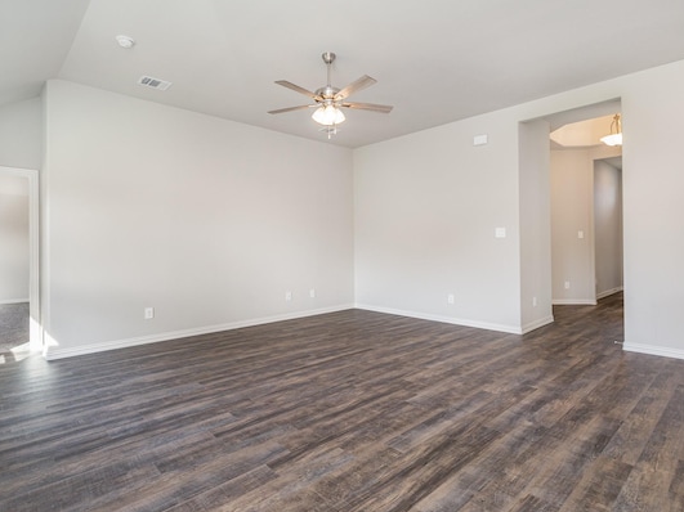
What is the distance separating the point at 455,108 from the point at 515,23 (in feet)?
6.23

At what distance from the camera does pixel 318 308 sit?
6.33 m

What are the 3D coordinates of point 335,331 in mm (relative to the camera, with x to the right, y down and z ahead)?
(-96, 1012, 5058)

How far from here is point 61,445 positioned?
2.16m

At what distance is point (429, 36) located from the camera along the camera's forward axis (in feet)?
10.3

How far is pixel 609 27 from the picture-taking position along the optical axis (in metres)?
3.09

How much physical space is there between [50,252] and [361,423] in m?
3.58

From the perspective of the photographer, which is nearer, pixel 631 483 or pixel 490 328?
pixel 631 483

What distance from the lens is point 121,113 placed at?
4207mm

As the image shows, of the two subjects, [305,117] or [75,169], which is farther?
[305,117]

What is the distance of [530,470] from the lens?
6.39ft

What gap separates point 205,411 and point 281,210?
3651 millimetres

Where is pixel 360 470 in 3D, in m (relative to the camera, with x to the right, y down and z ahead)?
(0.09, 1.10, 1.94)

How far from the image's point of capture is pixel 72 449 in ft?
6.93

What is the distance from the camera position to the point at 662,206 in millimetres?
3883

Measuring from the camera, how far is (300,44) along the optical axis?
320cm

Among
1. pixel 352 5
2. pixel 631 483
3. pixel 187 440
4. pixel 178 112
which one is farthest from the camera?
pixel 178 112

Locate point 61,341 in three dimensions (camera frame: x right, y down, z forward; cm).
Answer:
(-295, 90, 384)

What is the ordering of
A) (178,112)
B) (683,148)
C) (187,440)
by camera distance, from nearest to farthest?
(187,440), (683,148), (178,112)

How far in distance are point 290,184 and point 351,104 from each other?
2.70 meters

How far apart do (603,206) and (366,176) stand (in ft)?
16.6

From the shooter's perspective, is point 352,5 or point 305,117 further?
point 305,117

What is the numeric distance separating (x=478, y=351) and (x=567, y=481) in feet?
7.36
